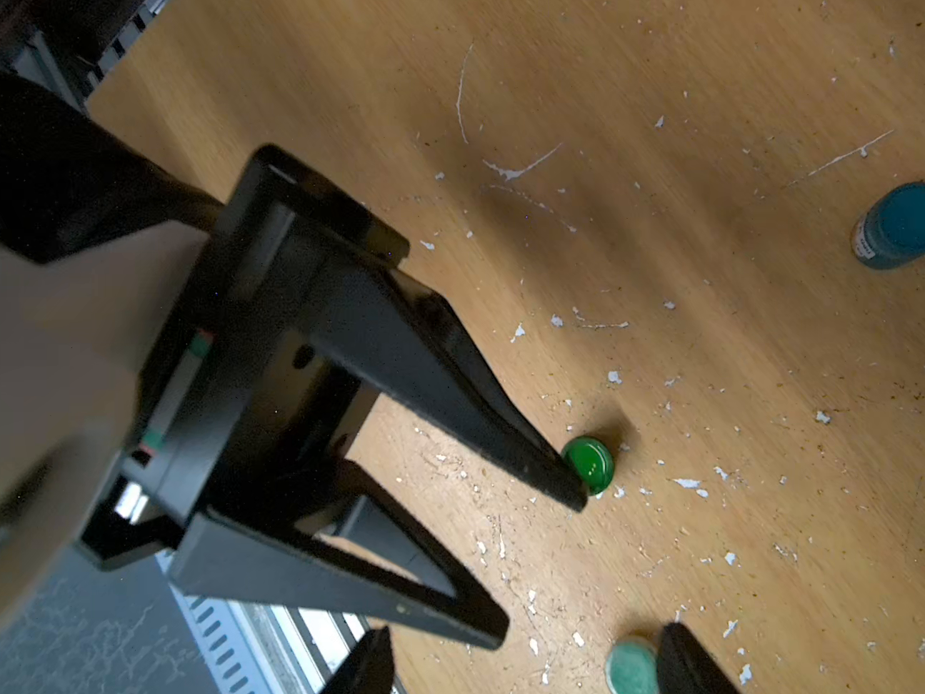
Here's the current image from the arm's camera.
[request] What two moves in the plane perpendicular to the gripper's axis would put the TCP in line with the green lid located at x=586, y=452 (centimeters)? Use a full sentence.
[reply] The sideways and vertical offset from the gripper's axis to the green lid located at x=586, y=452 is 4.1 centimeters to the right and 7.1 centimeters down.
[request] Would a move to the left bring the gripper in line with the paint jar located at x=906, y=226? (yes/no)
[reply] No
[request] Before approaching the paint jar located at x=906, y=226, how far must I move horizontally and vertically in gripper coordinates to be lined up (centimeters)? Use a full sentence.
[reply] Aligning the claw with the paint jar located at x=906, y=226 in gripper coordinates takes 18.9 centimeters to the right and 4.6 centimeters up.
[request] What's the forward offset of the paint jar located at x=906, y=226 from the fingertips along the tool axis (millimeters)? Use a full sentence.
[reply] Along the gripper's pointing direction, the paint jar located at x=906, y=226 lies ahead of the fingertips by 178 millimeters.
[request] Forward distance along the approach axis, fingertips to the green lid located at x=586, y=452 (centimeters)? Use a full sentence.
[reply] For the fingertips to be even with the green lid located at x=586, y=452, the arm must advance 16.9 centimeters.
